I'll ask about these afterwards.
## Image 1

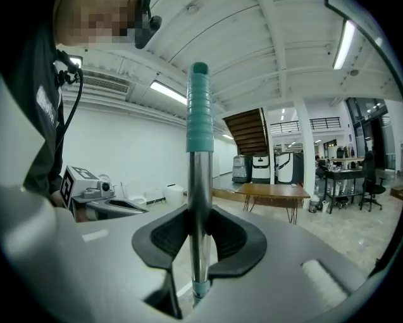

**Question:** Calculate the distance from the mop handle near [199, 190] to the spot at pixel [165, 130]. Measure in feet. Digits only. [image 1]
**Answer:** 10.2

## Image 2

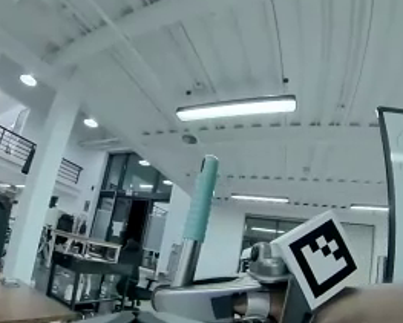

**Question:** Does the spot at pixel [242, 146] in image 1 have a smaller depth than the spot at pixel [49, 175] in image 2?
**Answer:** no

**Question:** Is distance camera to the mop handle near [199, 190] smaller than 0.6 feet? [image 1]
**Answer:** yes

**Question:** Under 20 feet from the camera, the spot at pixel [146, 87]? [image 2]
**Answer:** yes

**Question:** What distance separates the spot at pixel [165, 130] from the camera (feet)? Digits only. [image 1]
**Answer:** 9.1

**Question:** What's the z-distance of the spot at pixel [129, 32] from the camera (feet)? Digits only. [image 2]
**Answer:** 5.5

